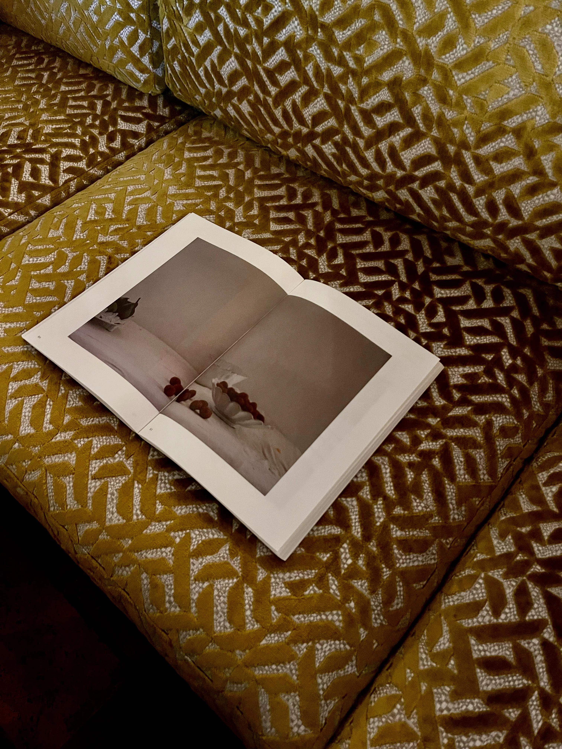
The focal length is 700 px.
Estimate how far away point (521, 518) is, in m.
0.701
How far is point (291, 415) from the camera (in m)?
0.726
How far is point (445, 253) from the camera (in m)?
0.855
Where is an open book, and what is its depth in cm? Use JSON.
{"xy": [239, 372], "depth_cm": 75.4}
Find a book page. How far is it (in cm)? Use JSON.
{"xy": [295, 411], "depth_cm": 72.8}
